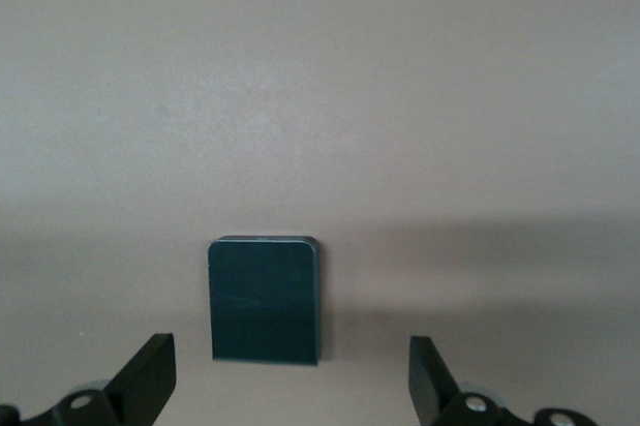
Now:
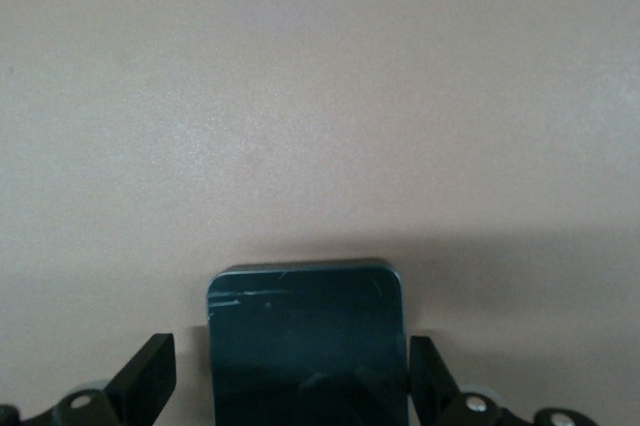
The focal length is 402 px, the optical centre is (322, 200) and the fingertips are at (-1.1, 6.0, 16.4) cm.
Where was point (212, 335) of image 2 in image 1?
[211, 288]
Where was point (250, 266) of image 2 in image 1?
[244, 236]
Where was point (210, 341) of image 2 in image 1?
[209, 293]
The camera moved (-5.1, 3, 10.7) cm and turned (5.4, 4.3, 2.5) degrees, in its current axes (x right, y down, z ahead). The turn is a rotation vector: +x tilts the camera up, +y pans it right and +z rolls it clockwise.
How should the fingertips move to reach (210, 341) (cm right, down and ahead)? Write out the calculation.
Match in image 1: (209, 293)
Lens distortion: small
Corrected for the turn = (209, 293) rotated by (-5.4, -4.3, -2.5) degrees = (177, 343)
Parallax in x = 177 - 210 = -33 px
Pixels from centre = 177 - 322 = -145 px
Depth = (focal length * move right - pixels from centre * move ahead) / parallax = (402 * (-5.1) - (-145) * 10.7) / (-33) = (-2050.2 - (-1551.5)) / (-33) = -498.7 / (-33) = 15.1 cm
Right of the camera = (x - centre x) * depth / focal length = (210 - 322) * 15.1 / 402 = -4.2 cm
Down from the camera = (y - centre y) * depth / focal length = (341 - 200) * 15.1 / 402 = 5.3 cm
From the fingertips = (right, down, depth) - fingertips = (-4.2, 5.3, 15.1) - (-1.1, 6.0, 16.4) = (-3.1, -0.7, -1.3) cm
Would closing now pinch that exact spot? maybe
